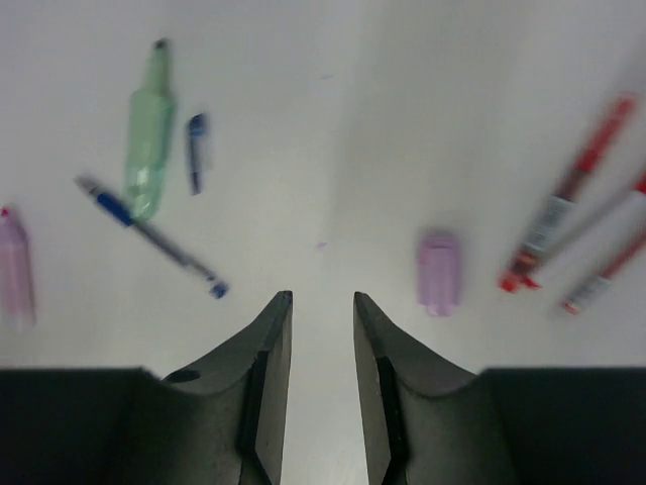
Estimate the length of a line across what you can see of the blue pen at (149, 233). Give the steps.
True size ≈ 13.8 cm
Edges: (78, 176), (225, 293)
Apparent size = √((225 − 78)² + (293 − 176)²) = 188 px
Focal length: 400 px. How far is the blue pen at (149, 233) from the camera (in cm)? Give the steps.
Distance from the camera = focal length × true size ÷ apparent size = 400 × 13.8 ÷ 188 = 29.4 cm
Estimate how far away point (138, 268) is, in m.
0.29
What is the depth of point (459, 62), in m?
0.21
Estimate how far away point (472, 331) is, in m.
0.24
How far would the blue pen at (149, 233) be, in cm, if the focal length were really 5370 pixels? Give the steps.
Distance from the camera = focal length × true size ÷ apparent size = 5370 × 13.8 ÷ 188 = 394.2 cm
